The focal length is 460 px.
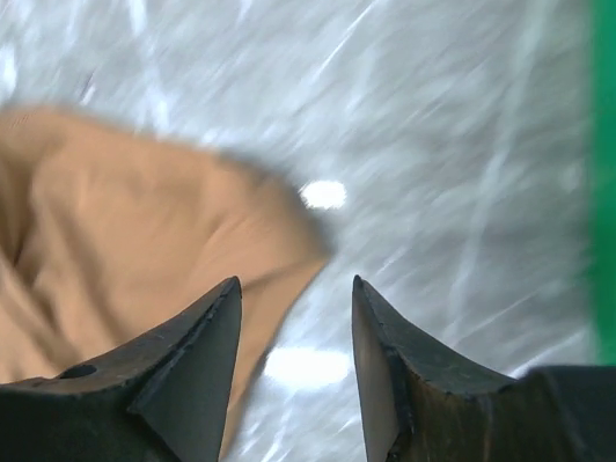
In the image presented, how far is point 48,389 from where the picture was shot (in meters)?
0.060

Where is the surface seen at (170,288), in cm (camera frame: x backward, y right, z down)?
(-27.1, -8.2, 3.5)

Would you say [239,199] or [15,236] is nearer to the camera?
[239,199]

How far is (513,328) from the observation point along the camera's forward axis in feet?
0.761

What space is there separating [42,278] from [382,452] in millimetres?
281

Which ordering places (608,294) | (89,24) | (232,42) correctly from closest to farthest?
(608,294) → (232,42) → (89,24)

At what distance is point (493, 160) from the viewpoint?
0.742ft

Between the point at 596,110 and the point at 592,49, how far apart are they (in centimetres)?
2.8

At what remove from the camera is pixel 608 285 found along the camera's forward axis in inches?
8.59

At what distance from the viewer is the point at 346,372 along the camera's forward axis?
0.842 ft

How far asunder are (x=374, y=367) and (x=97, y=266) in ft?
0.780

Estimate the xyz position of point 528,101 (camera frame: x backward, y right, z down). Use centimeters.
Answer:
(-22.0, 10.7, -6.3)

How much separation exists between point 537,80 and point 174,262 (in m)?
0.218

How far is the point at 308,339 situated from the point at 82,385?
0.203m

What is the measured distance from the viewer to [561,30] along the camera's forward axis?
0.699ft

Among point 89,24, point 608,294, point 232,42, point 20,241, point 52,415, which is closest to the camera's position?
point 52,415

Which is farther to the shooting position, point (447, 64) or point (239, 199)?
point (239, 199)

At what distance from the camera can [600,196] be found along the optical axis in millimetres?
216

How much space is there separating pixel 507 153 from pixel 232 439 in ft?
0.750

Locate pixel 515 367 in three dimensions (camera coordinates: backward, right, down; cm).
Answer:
(-23.4, 10.8, 7.1)

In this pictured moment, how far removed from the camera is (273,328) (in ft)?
0.852

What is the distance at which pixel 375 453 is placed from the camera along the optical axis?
9.4 cm

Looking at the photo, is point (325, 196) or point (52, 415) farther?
point (325, 196)
